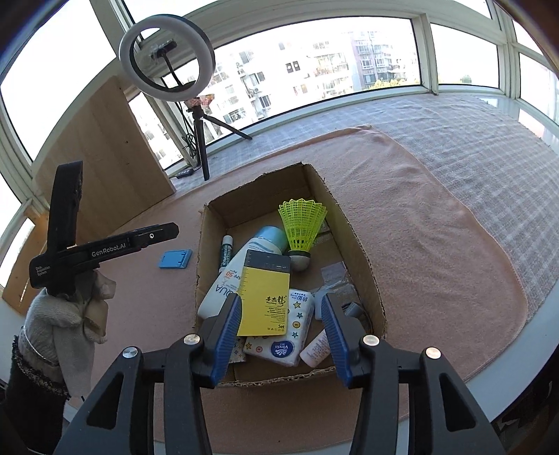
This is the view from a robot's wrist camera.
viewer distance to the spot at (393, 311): 7.8 in
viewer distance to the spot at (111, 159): 17.5 in
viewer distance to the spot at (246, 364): 8.3 in
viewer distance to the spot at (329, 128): 19.4 in
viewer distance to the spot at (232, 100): 21.7 in
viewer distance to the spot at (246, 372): 8.1 in
